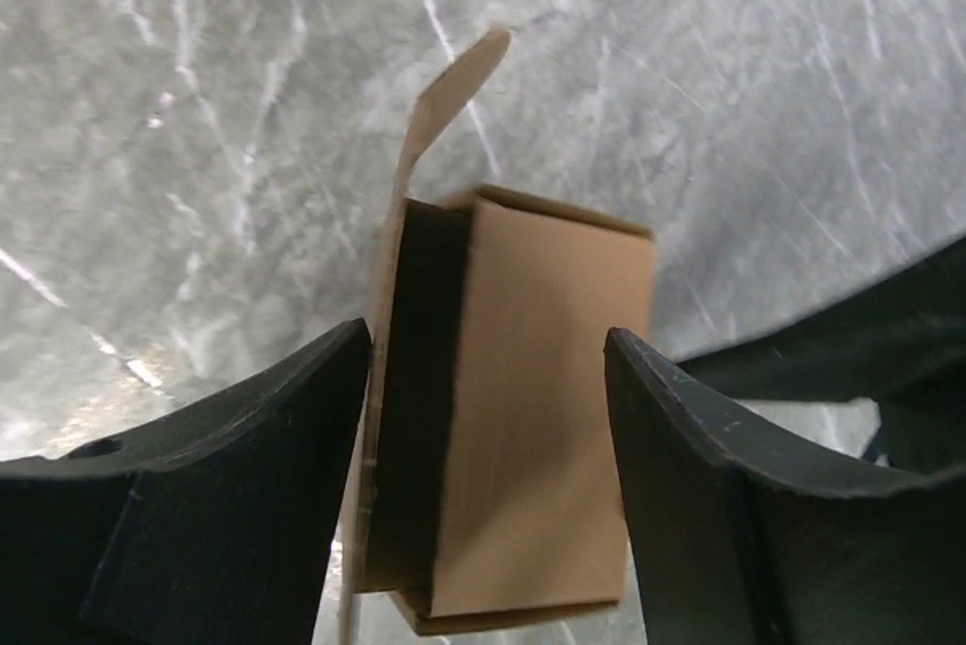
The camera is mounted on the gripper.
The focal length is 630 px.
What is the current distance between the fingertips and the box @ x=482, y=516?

My estimate: 4.9 centimeters.

